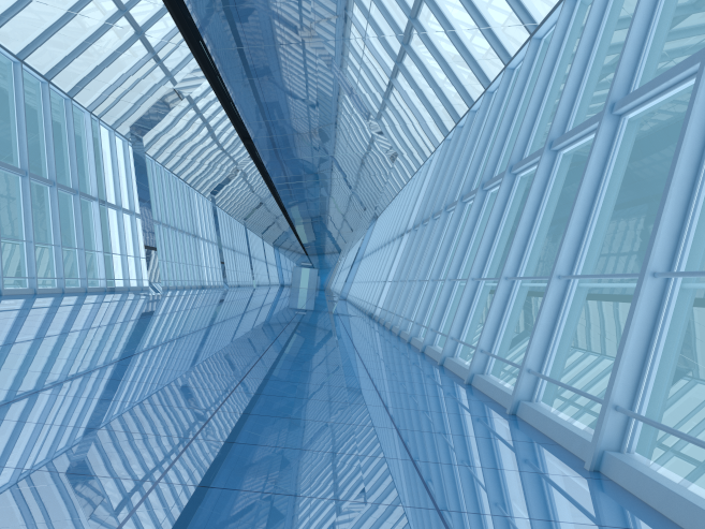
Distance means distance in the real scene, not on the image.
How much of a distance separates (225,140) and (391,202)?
18.9ft

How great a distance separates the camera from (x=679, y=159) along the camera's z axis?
4.92m

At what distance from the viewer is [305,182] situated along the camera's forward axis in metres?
30.5

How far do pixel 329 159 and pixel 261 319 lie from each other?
810cm

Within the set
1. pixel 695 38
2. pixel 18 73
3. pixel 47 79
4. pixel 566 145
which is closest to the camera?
pixel 566 145

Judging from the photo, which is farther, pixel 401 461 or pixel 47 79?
pixel 47 79

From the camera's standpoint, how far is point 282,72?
549 inches

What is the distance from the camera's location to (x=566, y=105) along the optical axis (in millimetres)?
8988

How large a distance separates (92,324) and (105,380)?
5.42m

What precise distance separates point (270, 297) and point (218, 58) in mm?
25653

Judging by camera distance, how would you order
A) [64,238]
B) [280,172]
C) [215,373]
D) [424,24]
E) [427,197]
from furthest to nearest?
[64,238] > [280,172] > [427,197] > [424,24] > [215,373]

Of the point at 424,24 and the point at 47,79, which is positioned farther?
the point at 47,79

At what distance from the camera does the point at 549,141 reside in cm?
897

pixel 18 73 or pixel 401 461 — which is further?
pixel 18 73

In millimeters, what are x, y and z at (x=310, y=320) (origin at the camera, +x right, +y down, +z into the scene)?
(-841, 1031, 19705)

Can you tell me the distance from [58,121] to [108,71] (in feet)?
75.0

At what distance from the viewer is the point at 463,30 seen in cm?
1236

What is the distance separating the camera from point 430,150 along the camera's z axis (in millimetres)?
25183

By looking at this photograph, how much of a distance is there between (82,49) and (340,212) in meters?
31.1

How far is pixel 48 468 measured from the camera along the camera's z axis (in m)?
3.71

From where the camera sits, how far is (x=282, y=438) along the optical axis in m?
4.90

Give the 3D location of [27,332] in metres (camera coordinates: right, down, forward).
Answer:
(-3.16, 0.60, 9.58)

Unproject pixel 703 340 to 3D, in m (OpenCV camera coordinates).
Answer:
(10.16, 2.07, 28.10)
